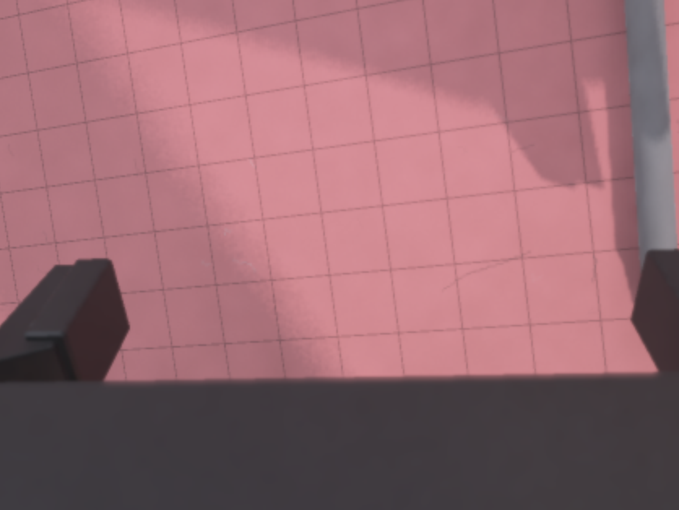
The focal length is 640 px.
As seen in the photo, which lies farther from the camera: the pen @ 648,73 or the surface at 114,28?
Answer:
the surface at 114,28
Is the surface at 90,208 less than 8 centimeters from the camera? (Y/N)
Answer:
N
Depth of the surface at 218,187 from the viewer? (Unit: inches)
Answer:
6 inches
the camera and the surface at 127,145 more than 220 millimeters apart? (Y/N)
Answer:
N
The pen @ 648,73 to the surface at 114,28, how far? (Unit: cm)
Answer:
13 centimeters
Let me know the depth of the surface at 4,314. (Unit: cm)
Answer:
19 centimeters
